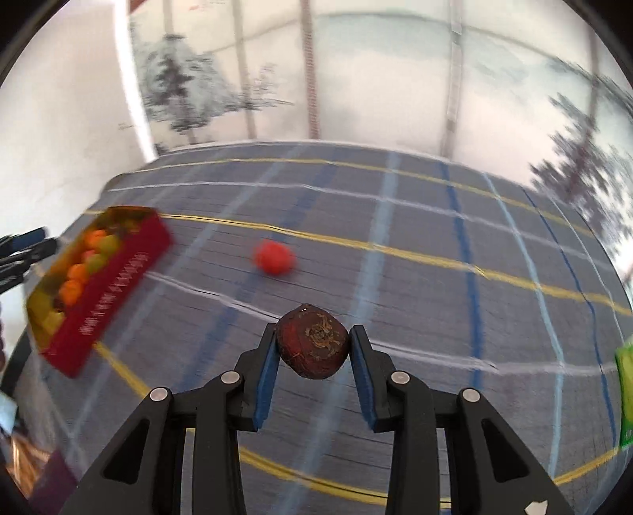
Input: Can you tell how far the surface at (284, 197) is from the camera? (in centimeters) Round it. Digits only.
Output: 33
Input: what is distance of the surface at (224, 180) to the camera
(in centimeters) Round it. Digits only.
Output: 40
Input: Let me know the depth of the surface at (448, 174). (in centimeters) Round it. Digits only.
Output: 38
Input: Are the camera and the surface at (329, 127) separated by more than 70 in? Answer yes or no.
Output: no
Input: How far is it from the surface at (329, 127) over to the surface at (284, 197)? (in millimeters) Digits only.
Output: 636
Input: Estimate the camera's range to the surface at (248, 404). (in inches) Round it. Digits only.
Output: 3
